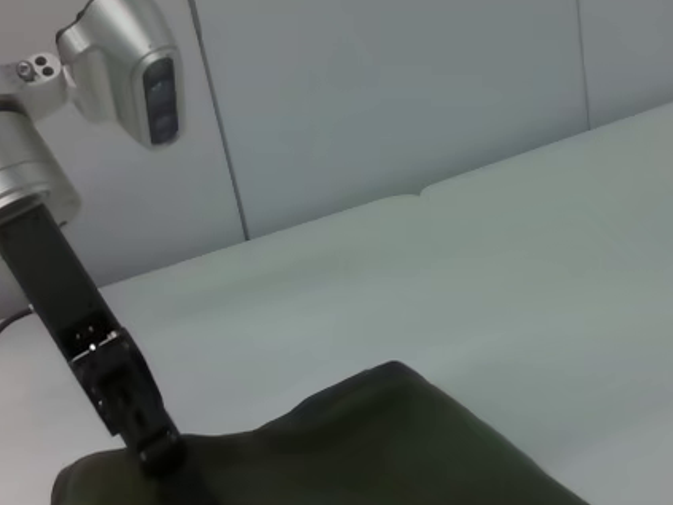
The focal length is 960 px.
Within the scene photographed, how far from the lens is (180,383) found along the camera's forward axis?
1.998 ft

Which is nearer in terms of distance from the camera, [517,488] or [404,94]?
[517,488]

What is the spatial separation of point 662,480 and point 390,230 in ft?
1.42

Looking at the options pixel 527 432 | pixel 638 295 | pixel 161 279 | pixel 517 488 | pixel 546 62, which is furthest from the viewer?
pixel 546 62

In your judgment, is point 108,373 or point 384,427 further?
point 384,427

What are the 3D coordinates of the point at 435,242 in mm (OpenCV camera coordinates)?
(78, -8, 759)

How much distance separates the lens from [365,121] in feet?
2.97

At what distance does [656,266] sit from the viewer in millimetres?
624

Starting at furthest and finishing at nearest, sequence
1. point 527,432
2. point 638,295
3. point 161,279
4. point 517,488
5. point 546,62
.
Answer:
1. point 546,62
2. point 161,279
3. point 638,295
4. point 527,432
5. point 517,488

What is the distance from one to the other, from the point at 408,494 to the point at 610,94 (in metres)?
0.72

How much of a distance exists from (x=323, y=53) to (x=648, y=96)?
1.255 feet

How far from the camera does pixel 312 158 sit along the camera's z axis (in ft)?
2.93

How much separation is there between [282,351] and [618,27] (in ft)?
1.89

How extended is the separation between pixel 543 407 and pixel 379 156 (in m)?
0.47

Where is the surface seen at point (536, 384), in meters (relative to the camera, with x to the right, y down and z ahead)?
(0.107, 0.070, 0.509)

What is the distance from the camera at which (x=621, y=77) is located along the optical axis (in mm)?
1009

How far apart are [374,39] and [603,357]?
0.46 metres

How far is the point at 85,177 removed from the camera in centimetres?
81.9

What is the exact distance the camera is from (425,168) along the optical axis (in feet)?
3.09

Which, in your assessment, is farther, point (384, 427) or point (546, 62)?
point (546, 62)

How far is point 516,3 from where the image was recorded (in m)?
0.94

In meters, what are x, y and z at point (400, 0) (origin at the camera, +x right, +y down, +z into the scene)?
(0.059, -0.233, 0.890)

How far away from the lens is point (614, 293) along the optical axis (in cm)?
59.6
